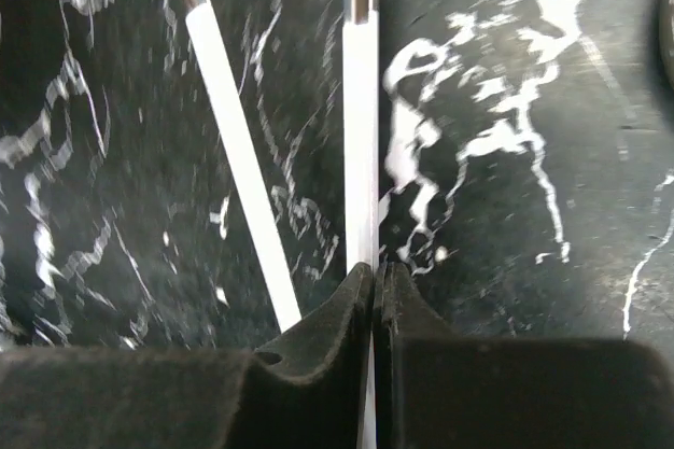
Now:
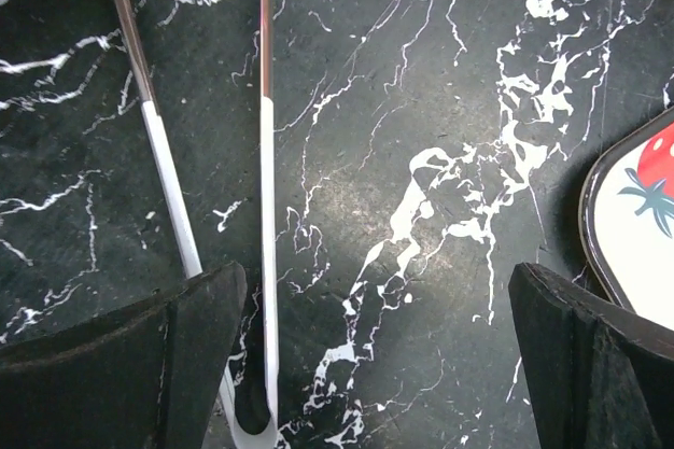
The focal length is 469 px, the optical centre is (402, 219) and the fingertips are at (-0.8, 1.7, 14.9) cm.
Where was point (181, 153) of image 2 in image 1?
[161, 169]
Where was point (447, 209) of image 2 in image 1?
[456, 123]
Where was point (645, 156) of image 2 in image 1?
out of view
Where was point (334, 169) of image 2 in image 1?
[300, 126]
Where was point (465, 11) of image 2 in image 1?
out of view
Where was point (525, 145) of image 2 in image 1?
out of view
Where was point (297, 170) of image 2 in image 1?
[263, 141]
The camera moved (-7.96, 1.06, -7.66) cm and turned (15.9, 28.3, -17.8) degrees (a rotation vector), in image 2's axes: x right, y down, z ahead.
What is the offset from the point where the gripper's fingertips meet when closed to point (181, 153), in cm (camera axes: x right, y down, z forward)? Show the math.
Match in image 1: (161, 169)
Lens distortion: small
Corrected for the turn = (161, 169) rotated by (-15.9, -28.3, 17.8) degrees = (-238, 151)
Disparity in x = -238 - 181 = -419 px
Pixels from centre = -238 - 402 = -640 px
Depth = (focal length * move right - pixels from centre * move ahead) / disparity = (469 * (-7.96) - (-640) * (-7.66)) / (-419) = (-3733.24 - 4902.4) / (-419) = -8635.64 / (-419) = 20.6 cm
Right of the camera = (x - centre x) * depth / focal length = (181 - 402) * 20.6 / 469 = -9.7 cm
Down from the camera = (y - centre y) * depth / focal length = (153 - 219) * 20.6 / 469 = -2.9 cm
Offset = (right, down, depth) - fingertips = (-9.7, -2.9, 20.6) - (-0.8, 1.7, 14.9) = (-8.9, -4.6, 5.7) cm
Is that point where the fingertips would close? no
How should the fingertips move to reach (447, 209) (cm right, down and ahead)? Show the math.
Match in image 1: (456, 123)
Lens distortion: small
Corrected for the turn = (456, 123) rotated by (-15.9, -28.3, 17.8) degrees = (226, 237)
Disparity in x = 226 - 447 = -221 px
Pixels from centre = 226 - 402 = -176 px
Depth = (focal length * move right - pixels from centre * move ahead) / disparity = (469 * (-7.96) - (-176) * (-7.66)) / (-221) = (-3733.24 - 1348.16) / (-221) = -5081.4 / (-221) = 23.0 cm
Right of the camera = (x - centre x) * depth / focal length = (447 - 402) * 23.0 / 469 = 2.2 cm
Down from the camera = (y - centre y) * depth / focal length = (209 - 219) * 23.0 / 469 = -0.5 cm
Offset = (right, down, depth) - fingertips = (2.2, -0.5, 23.0) - (-0.8, 1.7, 14.9) = (3.0, -2.2, 8.1) cm
Is that point where the fingertips would close? no
